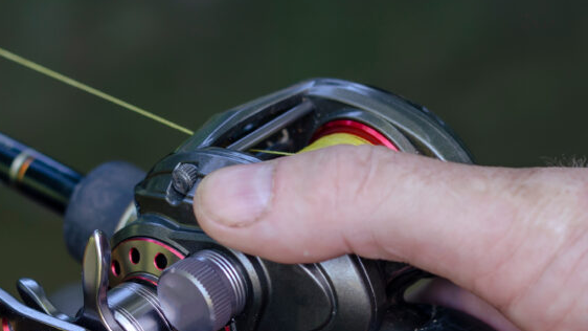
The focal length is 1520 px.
Prompt: From the camera, how far is the silver knurled knob seen at <202, 292>, in centimeters? Answer in JSON.
Response: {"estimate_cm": 28.6}

Prompt: Camera distance of point <290, 261>, in centimeters? Answer in JSON.
Response: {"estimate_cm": 29.5}

Prompt: How far off is point <504, 208> from whoever took this picture, in centimeters? Answer in JSON.
Response: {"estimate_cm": 29.7}

Prompt: Point <504, 208> from the silver knurled knob seen at <202, 292>, distance, in centimeters? Answer in JSON.
Response: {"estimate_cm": 6.1}

Prompt: In the actual world, point <415, 211> is how far from point <290, 261>, in centimeters? Answer in JSON.
Response: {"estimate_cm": 2.6}

Prompt: Is point <415, 211> more distant from the camera than 20 cm? Answer in JSON.
Response: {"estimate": true}

Prompt: how far away is point <506, 221> from the camera in this shot
Give it in centimeters. Answer in JSON.
Response: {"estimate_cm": 29.7}

